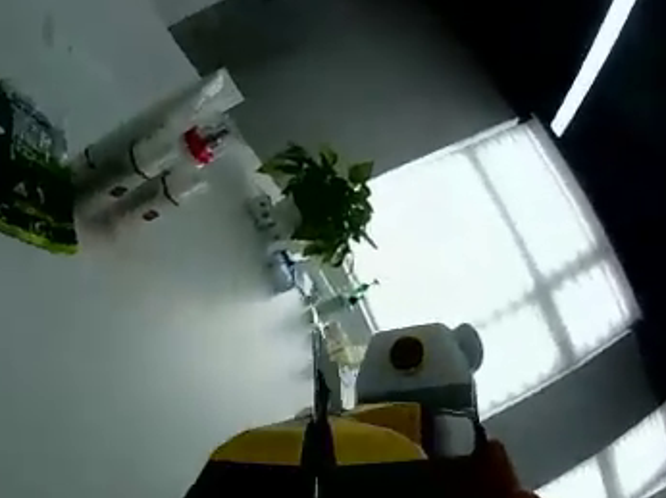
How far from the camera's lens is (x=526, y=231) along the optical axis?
99.06 inches

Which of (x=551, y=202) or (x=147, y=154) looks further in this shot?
(x=551, y=202)

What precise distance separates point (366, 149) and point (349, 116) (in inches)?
11.24

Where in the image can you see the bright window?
[509, 247]

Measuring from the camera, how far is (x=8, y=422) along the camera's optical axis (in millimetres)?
162

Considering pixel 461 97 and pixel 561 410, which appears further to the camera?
pixel 461 97

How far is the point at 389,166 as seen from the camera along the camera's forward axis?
2.673 m

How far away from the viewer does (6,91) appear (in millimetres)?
251

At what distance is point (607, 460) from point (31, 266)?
3166 mm

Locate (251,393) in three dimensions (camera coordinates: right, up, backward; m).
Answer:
(-0.117, -0.212, -0.561)

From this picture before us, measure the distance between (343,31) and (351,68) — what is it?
0.389 meters

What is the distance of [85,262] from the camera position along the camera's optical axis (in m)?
0.312

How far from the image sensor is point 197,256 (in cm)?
59.3

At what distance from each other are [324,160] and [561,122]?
73.48 inches

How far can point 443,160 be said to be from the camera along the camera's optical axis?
105.79 inches

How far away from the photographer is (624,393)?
2154mm

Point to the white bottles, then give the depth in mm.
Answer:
[158,150], 317 mm

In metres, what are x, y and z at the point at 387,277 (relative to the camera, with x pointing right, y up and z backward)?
(0.347, -0.183, -2.554)

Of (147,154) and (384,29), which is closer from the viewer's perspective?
(147,154)
